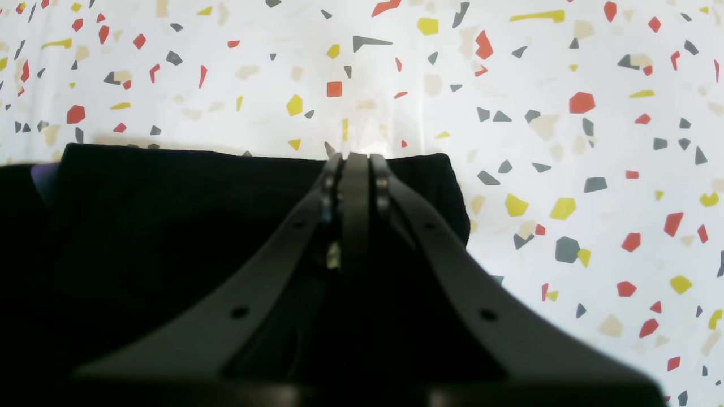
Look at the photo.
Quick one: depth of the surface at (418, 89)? 17.9 centimetres.
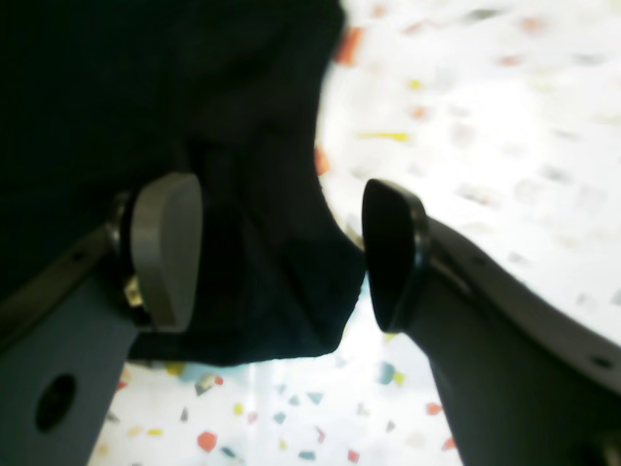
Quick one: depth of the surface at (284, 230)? 18.9 centimetres.
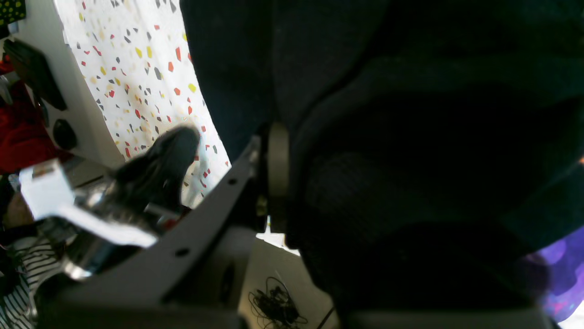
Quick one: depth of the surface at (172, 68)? 26.5 centimetres.
